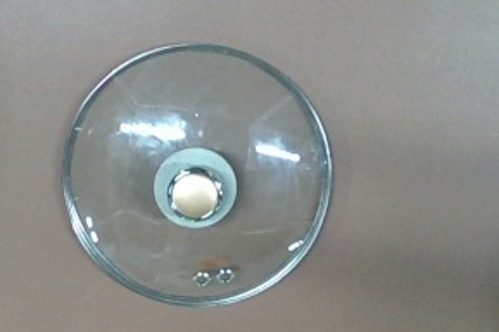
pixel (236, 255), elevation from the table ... 0.0 cm
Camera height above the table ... 59.7 cm
